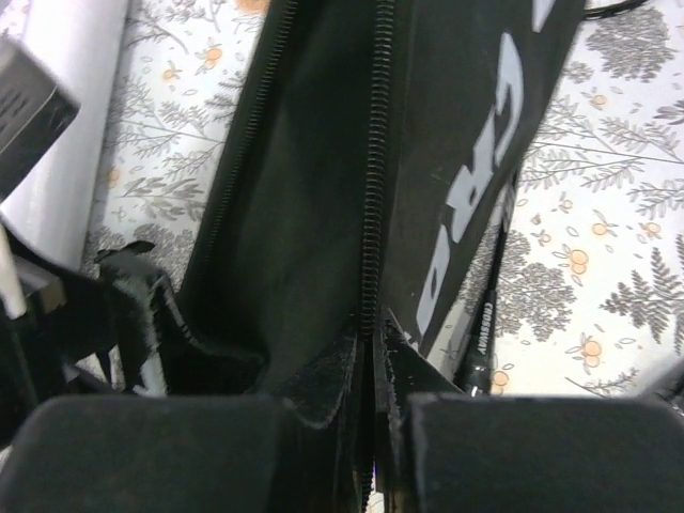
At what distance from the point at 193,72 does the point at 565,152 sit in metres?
0.304

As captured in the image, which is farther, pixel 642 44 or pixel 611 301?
pixel 642 44

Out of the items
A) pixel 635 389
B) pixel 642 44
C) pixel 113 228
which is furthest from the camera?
pixel 113 228

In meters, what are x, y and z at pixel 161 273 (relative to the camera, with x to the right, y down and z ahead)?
(-0.055, 0.005, 0.146)

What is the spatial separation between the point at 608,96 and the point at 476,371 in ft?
0.712

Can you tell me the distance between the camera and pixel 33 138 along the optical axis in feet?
0.495

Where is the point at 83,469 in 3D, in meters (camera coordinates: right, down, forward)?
(-0.017, 0.014, 0.032)

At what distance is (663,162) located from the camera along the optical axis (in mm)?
298

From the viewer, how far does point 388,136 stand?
0.126m

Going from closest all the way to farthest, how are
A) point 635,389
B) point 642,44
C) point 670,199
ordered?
point 635,389 → point 670,199 → point 642,44

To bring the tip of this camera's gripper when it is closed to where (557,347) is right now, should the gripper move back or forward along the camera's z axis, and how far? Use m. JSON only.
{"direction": "forward", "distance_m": 0.137}

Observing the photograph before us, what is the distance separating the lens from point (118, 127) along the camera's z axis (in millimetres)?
399

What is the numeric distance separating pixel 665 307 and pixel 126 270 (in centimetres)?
30.3

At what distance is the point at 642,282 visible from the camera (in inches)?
11.18

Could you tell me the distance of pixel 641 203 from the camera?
0.295m

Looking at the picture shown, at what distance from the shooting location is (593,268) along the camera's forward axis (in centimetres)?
29.2

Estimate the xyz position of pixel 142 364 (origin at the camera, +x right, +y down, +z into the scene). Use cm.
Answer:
(-6.6, 3.6, 15.8)

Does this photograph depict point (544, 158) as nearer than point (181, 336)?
No

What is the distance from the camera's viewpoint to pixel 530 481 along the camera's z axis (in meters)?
0.029

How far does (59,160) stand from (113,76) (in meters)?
0.093

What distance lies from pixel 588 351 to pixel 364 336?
0.229 metres

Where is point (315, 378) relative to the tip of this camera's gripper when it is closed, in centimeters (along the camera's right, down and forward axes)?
(-1.4, 0.3, -6.2)

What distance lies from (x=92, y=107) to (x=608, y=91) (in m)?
0.383

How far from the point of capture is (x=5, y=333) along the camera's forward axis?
0.469 ft

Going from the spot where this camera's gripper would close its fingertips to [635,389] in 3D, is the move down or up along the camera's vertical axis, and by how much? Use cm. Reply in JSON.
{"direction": "down", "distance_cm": 6.2}

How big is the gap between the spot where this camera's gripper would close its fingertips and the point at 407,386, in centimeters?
6.7

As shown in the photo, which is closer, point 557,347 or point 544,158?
point 557,347
